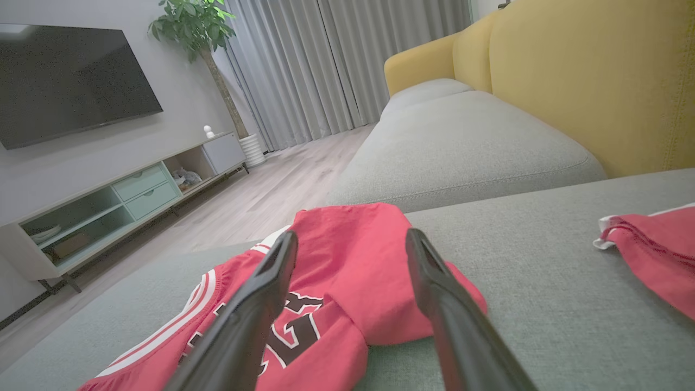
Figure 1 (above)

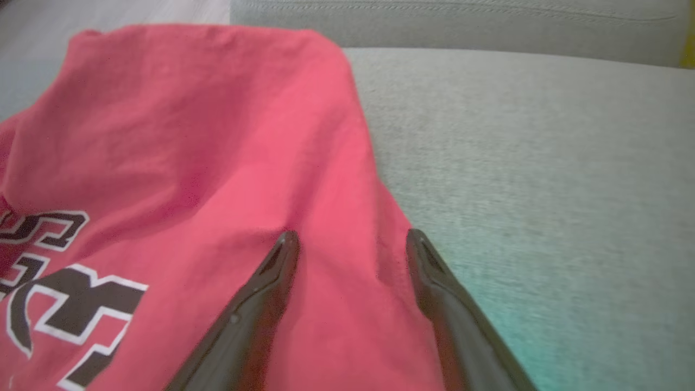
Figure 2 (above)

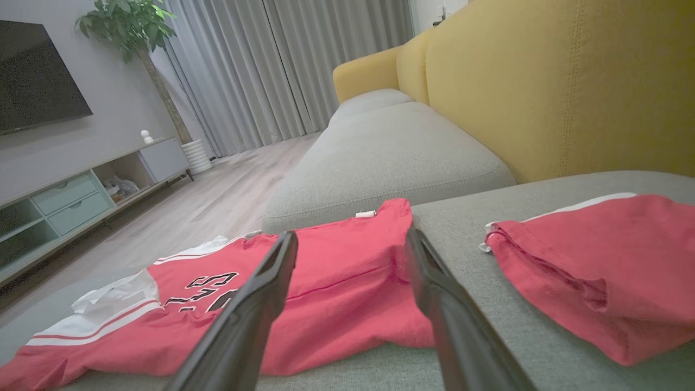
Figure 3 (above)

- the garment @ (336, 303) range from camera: 8.3 inches
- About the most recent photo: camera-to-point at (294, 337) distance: 7.5 inches
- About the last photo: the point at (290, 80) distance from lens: 129.5 inches
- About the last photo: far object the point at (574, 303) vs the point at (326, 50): The point at (326, 50)
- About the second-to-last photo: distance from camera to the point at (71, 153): 4.5 inches
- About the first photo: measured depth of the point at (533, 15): 28.7 inches
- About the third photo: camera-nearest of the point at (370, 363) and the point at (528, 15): The point at (370, 363)
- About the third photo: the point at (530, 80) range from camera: 18.7 inches
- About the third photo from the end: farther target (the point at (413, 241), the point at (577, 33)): The point at (577, 33)
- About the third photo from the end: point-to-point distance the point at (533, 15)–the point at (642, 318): 36.3 inches
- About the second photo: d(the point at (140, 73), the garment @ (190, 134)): 1.2 inches
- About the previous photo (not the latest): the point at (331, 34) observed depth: 12.1 inches
